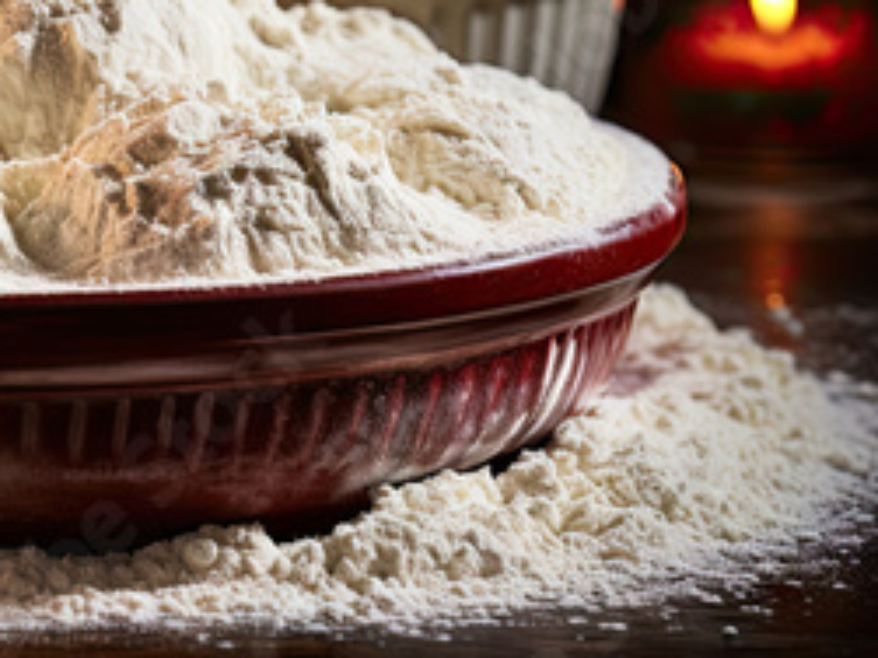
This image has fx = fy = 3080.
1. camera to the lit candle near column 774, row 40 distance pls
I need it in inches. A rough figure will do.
40 in
